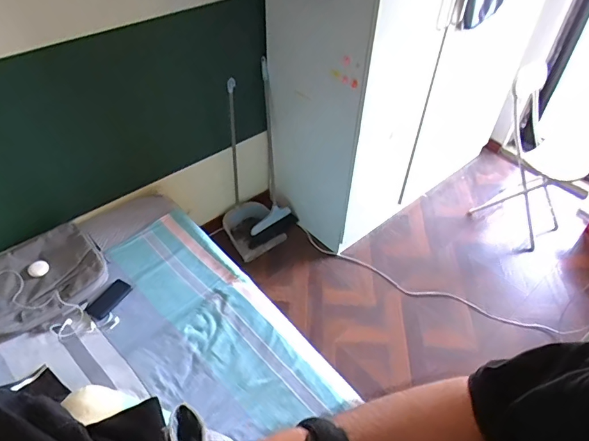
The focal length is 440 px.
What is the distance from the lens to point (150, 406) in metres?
0.853

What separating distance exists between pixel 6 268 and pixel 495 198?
6.311 feet

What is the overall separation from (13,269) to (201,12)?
111.0 cm

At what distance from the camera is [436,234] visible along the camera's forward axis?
2.000m

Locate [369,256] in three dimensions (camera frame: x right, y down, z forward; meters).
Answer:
(0.327, 0.159, 1.915)

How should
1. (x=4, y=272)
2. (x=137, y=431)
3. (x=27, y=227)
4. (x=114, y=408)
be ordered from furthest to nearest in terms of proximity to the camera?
(x=27, y=227)
(x=4, y=272)
(x=114, y=408)
(x=137, y=431)

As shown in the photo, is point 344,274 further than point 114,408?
Yes

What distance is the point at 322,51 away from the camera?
5.153 ft

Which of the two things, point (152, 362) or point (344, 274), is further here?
point (344, 274)

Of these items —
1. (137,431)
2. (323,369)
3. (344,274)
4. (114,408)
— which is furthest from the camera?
(344,274)

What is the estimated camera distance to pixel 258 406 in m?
1.103

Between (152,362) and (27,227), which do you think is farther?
(27,227)

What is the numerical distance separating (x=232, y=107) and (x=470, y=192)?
114.4 cm

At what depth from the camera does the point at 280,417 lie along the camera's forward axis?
1081mm

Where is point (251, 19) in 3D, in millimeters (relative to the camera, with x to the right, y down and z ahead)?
(-159, -753, 1632)

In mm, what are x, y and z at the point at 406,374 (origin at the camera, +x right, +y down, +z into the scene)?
(424, 584, 1654)

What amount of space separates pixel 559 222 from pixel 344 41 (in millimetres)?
1238

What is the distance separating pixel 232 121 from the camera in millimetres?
1782

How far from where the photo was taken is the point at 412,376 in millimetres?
1652

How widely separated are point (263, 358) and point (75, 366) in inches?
20.20

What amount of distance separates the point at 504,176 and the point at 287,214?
3.593 ft

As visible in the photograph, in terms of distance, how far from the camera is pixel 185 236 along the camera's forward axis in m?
1.502

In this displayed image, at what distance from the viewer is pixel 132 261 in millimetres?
1430
